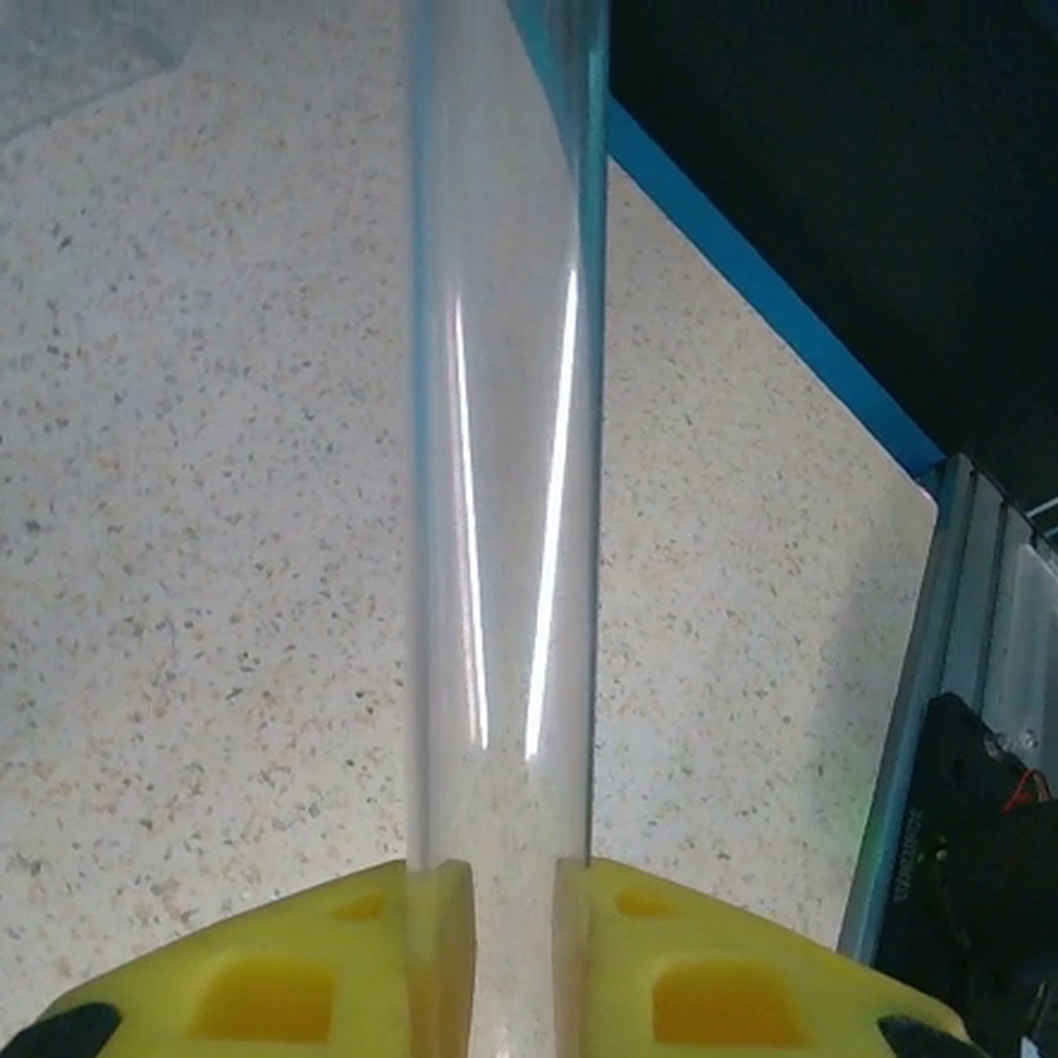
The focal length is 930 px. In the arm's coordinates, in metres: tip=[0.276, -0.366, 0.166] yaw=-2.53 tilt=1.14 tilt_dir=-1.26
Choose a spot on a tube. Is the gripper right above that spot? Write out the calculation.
Tube: pixel (509, 77)
Going straight down, the gripper lands at: (112, 1048)
Error right in the image ≈ -0.034 m, after correcting for the viewing angle (in raw pixels, the point is right of the landing spot)
Error up in the image ≈ 0.036 m
Image right, in the arm's axes = (cos(yaw), sin(yaw)) = (cos(-2.53), sin(-2.53)) = (-0.819, -0.574)
Image up, in the arm's axes = (-sin(yaw), cos(yaw)) = (0.574, -0.819)
Move = error right × image right + error up × image up = -0.034 × (-0.819, -0.574) + 0.036 × (0.574, -0.819) = (0.049, -0.010) m
Goal = tip + move = (0.276, -0.366) + (0.049, -0.010) = (0.325, -0.376) m
Distance to move = √(0.049² + (-0.010)²) = 0.050 m
Lined up (within 0.02 m)? 0.050 ≥ 0.02, so no
